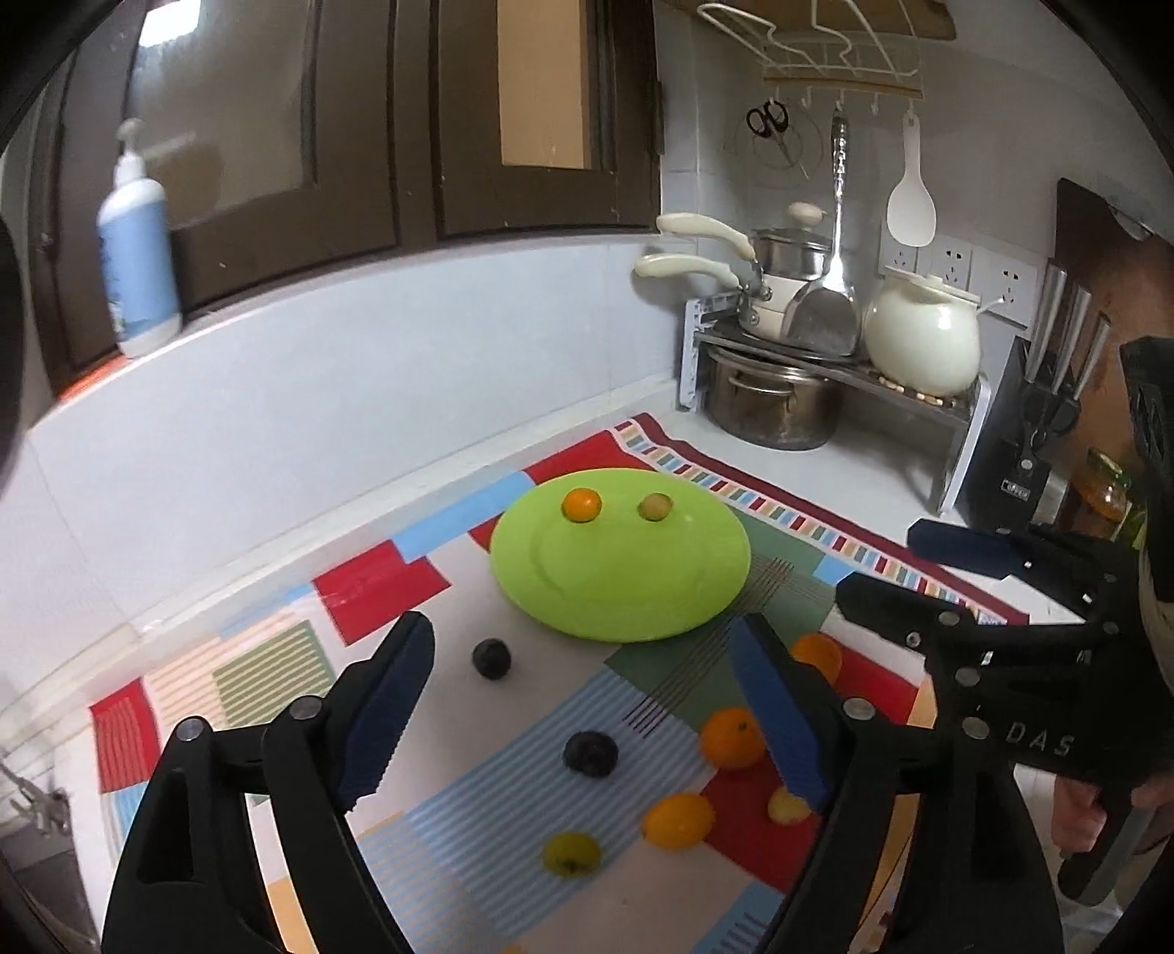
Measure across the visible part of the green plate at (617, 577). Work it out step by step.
Real size ~ 21.7 cm
Edges: (490, 555), (750, 555)
Size in the image = 750 - 490 = 260 px
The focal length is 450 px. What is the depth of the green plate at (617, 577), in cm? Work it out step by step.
Distance = focal length * real size / size in the image = 450 * 21.7 / 260 = 37.6 cm
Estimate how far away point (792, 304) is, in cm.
45.3
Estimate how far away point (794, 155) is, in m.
0.43
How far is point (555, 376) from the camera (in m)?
0.48
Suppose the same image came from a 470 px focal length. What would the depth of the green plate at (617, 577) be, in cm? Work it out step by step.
Distance = focal length * real size / size in the image = 470 * 21.7 / 260 = 39.2 cm
